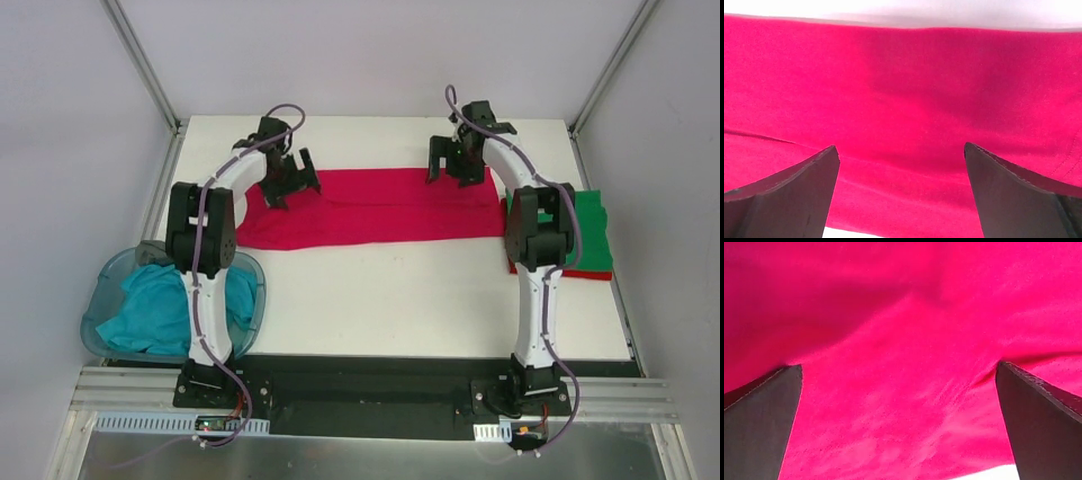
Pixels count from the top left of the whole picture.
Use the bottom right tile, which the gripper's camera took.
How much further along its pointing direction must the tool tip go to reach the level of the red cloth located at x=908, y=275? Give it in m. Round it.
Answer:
0.03 meters
